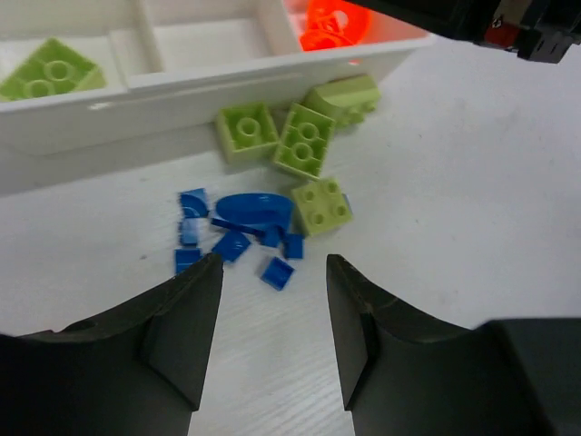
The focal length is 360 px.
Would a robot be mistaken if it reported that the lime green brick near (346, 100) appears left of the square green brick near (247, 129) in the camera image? yes
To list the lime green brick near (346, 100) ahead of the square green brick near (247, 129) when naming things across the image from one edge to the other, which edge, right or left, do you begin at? right
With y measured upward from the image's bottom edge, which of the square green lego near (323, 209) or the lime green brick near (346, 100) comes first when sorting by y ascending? the square green lego
